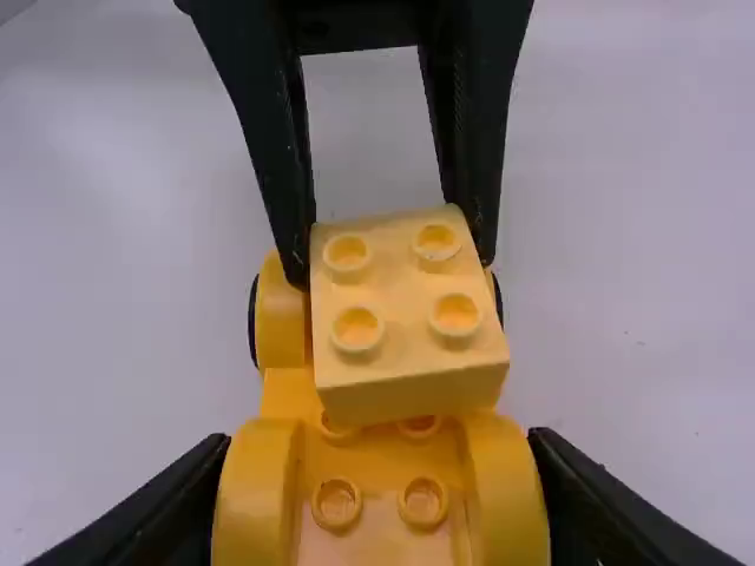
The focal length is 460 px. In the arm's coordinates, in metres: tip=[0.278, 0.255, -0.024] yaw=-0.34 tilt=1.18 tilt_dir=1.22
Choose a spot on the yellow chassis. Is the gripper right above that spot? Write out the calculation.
Yellow chassis: pixel (380, 478)
Where the gripper would land: (382, 457)
Gap right in the picture ≈ 0.000 m
Gap up in the picture ≈ -0.006 m
Picture right, in the arm's axes = (cos(yaw), sin(yaw)) = (cos(-0.34), sin(-0.34)) = (0.943, -0.333)
Picture up, in the arm's axes = (-sin(yaw), cos(yaw)) = (0.333, 0.943)
Move = gap right × picture right + gap up × picture up = 0.000 × (0.943, -0.333) + (-0.006) × (0.333, 0.943) = (-0.002, -0.006) m
Target = tip + move = (0.278, 0.255) + (-0.002, -0.006) = (0.276, 0.249) m
Distance to move = √((-0.002)² + (-0.006)²) = 0.006 m
Lined up (within 0.02 m)? 0.006 < 0.02, so yes
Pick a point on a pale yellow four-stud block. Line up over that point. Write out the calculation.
Pale yellow four-stud block: pixel (395, 282)
Where the gripper would land: (382, 457)
Gap right in the picture ≈ 0.003 m
Gap up in the picture ≈ 0.021 m
Picture right, in the arm's axes = (cos(yaw), sin(yaw)) = (cos(-0.34), sin(-0.34)) = (0.943, -0.333)
Picture up, in the arm's axes = (-sin(yaw), cos(yaw)) = (0.333, 0.943)
Move = gap right × picture right + gap up × picture up = 0.003 × (0.943, -0.333) + 0.021 × (0.333, 0.943) = (0.010, 0.019) m
Target = tip + move = (0.278, 0.255) + (0.010, 0.019) = (0.288, 0.274) m
Distance to move = √(0.010² + 0.019²) = 0.021 m
Lined up before moving (within 0.02 m)? 0.021 ≥ 0.02, so no
